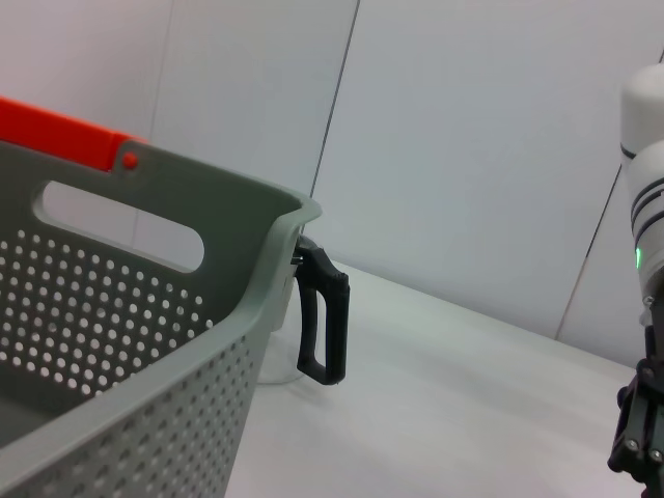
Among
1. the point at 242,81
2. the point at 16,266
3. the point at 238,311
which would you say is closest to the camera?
the point at 238,311

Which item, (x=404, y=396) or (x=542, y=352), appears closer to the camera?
(x=404, y=396)

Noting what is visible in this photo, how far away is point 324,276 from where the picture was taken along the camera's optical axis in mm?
493

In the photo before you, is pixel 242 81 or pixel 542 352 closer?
pixel 242 81

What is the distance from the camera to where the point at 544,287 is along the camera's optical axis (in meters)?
0.852

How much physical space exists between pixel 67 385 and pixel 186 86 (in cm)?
31.6

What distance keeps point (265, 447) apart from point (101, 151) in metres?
0.226

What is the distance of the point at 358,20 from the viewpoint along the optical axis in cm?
86.1

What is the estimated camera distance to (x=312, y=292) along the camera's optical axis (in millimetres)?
510

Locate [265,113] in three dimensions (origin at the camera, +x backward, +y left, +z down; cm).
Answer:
(-74.8, 7.1, -16.5)

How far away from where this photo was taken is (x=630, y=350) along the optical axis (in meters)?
0.831

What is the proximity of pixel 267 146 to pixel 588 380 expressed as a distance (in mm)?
466

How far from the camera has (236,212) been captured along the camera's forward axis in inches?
13.12

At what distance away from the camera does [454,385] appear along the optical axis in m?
0.620

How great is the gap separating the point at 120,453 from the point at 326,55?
0.738m

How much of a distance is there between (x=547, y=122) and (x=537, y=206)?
108 millimetres

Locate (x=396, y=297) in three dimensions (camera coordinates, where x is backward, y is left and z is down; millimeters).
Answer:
(-839, -95, 59)

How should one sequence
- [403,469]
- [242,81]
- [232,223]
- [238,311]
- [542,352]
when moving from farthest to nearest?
[542,352] → [242,81] → [403,469] → [232,223] → [238,311]

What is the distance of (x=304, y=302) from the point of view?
1.679ft

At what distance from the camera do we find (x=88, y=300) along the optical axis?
37.5 centimetres

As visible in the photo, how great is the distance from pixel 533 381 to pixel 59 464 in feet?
1.988

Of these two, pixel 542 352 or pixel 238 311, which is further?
pixel 542 352

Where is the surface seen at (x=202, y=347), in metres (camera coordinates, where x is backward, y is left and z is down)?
(-0.210, 0.041, 0.031)
